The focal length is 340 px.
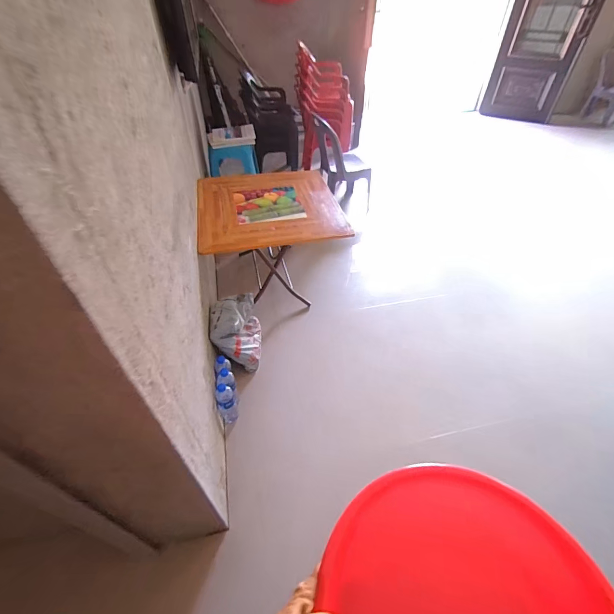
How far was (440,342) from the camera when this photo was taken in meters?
1.752

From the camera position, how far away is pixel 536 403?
4.944ft

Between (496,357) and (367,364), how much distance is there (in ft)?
2.029

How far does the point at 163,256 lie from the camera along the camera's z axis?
32.23 inches

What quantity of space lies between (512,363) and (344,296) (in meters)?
0.897

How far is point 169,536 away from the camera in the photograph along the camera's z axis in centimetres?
105.9

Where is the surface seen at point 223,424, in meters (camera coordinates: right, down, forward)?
(-0.336, 0.474, 1.376)

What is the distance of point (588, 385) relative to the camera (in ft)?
4.691

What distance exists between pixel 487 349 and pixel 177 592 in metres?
1.579

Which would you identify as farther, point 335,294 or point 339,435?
point 335,294

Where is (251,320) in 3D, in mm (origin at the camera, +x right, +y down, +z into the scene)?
(-271, 65, 1679)

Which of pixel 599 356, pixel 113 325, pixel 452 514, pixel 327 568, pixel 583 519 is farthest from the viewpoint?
pixel 599 356

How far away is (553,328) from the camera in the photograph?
5.406ft

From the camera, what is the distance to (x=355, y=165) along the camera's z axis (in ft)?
7.663

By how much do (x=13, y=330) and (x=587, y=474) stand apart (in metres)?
1.837

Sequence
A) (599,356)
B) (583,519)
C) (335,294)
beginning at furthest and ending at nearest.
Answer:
1. (335,294)
2. (599,356)
3. (583,519)

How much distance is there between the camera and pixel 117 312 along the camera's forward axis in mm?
495

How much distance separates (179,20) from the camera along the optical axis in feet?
4.363

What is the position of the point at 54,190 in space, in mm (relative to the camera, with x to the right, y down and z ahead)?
(-276, -128, 373)

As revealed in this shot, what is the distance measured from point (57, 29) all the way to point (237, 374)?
4.189ft

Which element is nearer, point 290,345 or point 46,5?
point 46,5

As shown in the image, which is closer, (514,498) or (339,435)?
(514,498)

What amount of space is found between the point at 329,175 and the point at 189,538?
2148 millimetres
